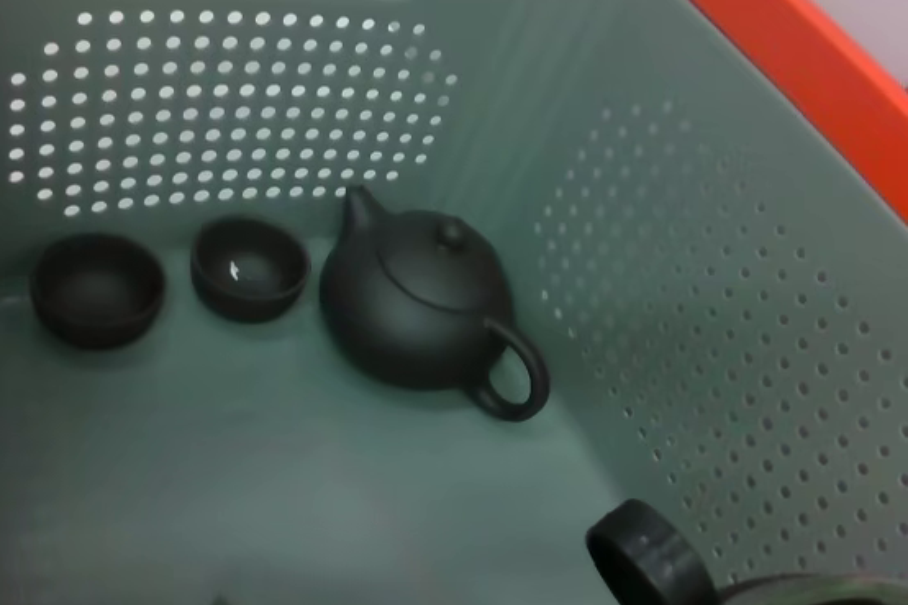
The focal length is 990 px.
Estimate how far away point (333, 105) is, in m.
0.382
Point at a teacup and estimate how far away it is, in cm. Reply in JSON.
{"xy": [249, 276], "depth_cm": 40.1}
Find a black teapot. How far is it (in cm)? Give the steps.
Location: (408, 300)
Edges: (324, 268), (522, 333)
Size in the image = √((522 − 324)² + (333 − 268)²) = 208 px
True size ≈ 8.4 cm
Depth = focal length × true size ÷ size in the image = 990 × 8.4 ÷ 208 = 40.0 cm
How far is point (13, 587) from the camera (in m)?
0.309
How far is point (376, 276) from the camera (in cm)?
38.9
